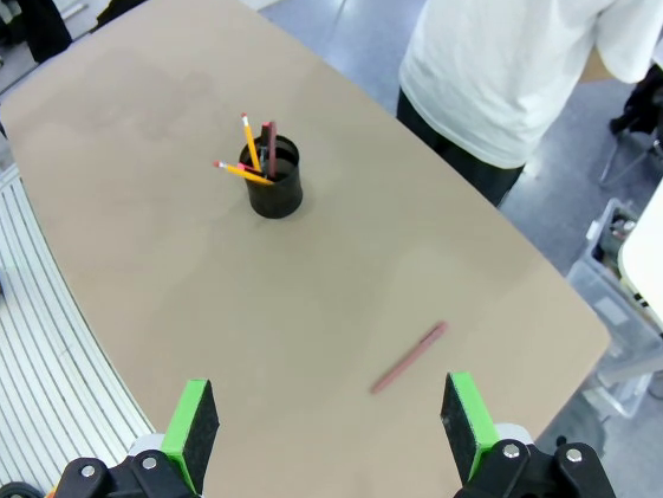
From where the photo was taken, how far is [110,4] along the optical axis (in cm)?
183.8

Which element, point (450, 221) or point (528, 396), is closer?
point (528, 396)

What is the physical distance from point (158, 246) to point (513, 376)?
1.824 ft

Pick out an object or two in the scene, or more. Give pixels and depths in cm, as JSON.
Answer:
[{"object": "darker pen", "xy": [265, 137], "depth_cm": 56.9}]

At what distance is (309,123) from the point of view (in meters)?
0.71

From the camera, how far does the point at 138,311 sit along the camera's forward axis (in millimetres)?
581

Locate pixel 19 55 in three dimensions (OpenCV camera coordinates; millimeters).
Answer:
(-2106, -1348, 2157)

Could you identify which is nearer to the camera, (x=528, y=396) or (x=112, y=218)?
(x=528, y=396)

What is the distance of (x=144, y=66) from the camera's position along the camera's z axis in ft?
2.56

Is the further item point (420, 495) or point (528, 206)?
point (528, 206)

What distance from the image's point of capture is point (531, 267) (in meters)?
0.61

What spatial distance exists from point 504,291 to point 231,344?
0.40 meters

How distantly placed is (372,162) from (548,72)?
0.35 m

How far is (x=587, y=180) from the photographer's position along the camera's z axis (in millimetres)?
1780

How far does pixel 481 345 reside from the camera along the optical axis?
0.57 meters

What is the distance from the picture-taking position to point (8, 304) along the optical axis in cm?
71.1

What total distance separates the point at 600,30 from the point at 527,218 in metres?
1.25

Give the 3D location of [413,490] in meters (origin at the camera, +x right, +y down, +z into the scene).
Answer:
(0.107, 0.311, 0.490)
